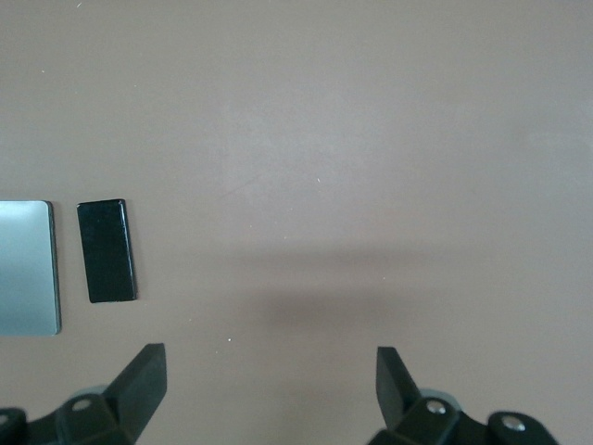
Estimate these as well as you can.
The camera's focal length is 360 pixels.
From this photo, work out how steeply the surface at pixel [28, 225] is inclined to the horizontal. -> approx. 1°
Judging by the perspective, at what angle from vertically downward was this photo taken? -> approx. 5°
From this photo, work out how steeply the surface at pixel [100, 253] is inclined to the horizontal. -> approx. 0°
